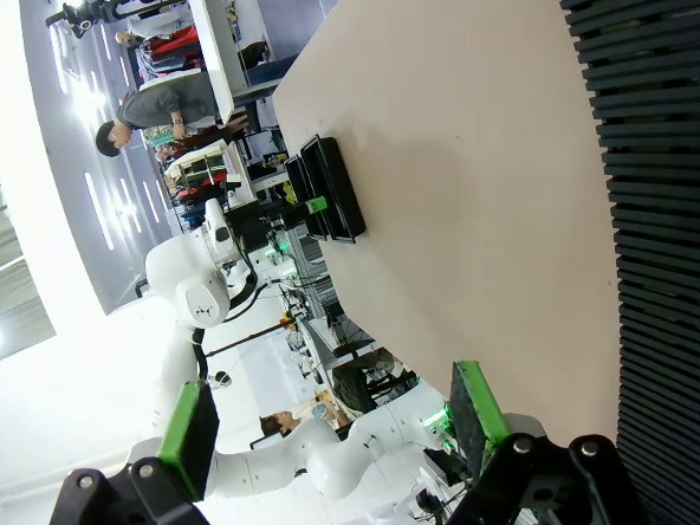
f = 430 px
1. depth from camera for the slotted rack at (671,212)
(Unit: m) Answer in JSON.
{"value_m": 0.177}
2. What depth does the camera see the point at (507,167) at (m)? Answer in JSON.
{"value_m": 0.323}
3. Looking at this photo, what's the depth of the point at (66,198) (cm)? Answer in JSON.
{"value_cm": 373.0}
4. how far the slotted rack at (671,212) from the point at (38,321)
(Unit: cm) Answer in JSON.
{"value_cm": 487.0}
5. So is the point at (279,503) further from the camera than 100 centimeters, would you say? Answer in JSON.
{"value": true}
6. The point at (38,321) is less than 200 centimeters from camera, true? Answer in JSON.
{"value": false}
